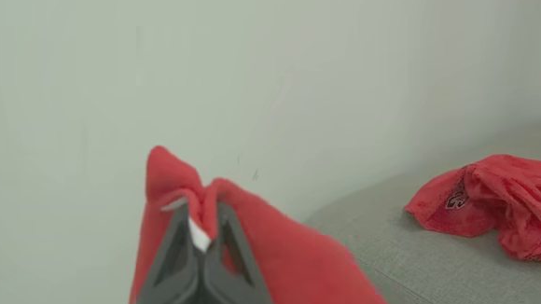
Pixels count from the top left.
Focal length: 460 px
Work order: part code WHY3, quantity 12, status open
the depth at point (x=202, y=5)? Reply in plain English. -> It's roughly 63.7 cm from the lens.
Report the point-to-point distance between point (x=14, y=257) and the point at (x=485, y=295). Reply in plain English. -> My estimate is 57.2 cm.
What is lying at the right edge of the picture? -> It is a crumpled piece of red cloth with a dark printed or stitched mark on it.
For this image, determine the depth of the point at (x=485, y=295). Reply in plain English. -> Close to 51.2 cm.
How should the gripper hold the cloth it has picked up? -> Grip firmly, lift slowly, avoid snagging.
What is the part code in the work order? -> The part code in the work order is WHY3.
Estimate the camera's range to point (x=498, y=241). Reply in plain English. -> Around 58.2 cm.
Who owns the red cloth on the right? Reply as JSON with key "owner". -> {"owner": "can't tell from the photo"}
